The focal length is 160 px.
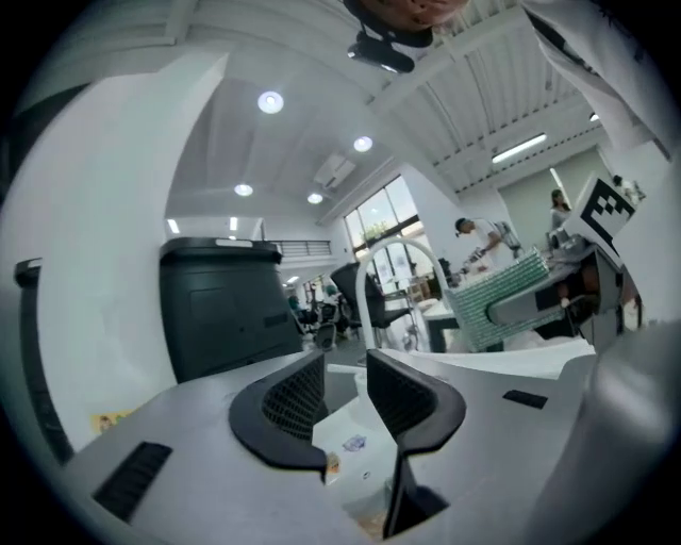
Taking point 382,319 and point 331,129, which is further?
point 331,129

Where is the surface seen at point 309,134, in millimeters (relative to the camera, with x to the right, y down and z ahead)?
(-900, -3251, 3137)

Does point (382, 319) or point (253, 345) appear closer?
point (253, 345)

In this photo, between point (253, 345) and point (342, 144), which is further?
point (342, 144)

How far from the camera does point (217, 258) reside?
484 mm

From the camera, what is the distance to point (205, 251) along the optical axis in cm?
43.6

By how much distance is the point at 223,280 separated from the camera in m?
0.483

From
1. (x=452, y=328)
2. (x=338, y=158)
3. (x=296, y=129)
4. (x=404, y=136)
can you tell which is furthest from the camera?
(x=338, y=158)

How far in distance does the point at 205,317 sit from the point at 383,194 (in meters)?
5.584

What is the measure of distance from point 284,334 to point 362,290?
50.3cm

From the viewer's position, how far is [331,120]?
282.6cm

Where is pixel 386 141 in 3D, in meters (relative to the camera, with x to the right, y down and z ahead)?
(0.496, -1.584, 1.634)

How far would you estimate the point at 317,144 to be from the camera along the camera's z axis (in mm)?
3487

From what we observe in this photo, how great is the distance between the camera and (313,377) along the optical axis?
79 mm

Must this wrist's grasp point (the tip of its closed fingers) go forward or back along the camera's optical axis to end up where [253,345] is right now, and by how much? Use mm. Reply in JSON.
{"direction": "forward", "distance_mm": 385}

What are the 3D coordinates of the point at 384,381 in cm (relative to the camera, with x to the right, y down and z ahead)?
(2.2, 6.4, 7.9)

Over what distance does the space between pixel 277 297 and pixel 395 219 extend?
4.796 m

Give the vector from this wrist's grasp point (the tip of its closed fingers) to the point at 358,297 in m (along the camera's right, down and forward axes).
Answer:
(0.013, -0.003, 0.171)

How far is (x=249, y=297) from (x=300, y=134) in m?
4.261

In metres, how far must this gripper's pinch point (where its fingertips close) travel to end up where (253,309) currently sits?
0.571

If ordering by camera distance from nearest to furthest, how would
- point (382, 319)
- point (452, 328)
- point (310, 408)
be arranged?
point (310, 408) < point (452, 328) < point (382, 319)

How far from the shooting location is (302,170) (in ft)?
14.391

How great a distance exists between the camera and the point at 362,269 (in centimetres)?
28.9

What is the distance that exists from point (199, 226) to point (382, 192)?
237.53 inches

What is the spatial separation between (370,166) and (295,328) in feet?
17.280

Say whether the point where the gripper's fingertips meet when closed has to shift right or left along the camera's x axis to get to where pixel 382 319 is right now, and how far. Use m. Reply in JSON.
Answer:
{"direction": "right", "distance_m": 0.297}

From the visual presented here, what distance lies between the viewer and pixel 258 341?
51.5cm
